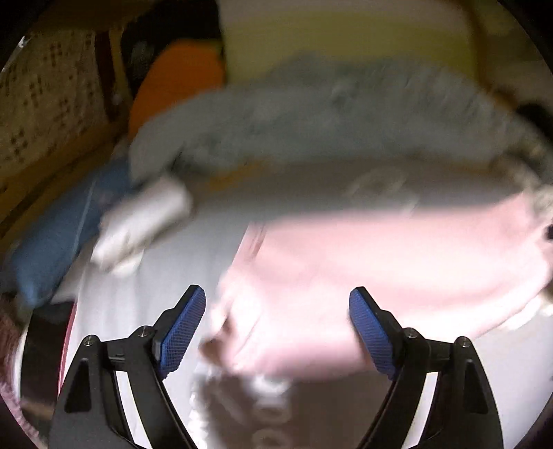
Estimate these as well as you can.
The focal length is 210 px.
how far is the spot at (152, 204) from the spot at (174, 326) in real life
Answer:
26.4 cm
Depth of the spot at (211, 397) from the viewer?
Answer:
11.5 cm
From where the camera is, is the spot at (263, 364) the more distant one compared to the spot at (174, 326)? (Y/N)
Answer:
Y
